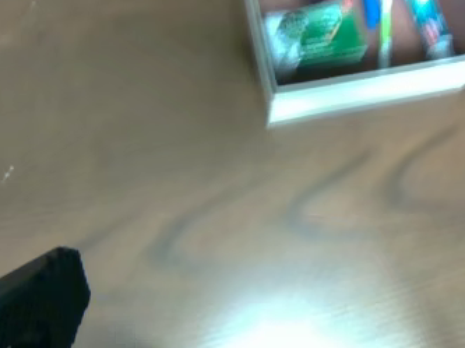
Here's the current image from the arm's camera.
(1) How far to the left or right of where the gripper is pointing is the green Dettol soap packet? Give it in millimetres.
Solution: Right by 23 millimeters.
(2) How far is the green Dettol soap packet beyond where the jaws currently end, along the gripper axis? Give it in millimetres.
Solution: 318 millimeters.
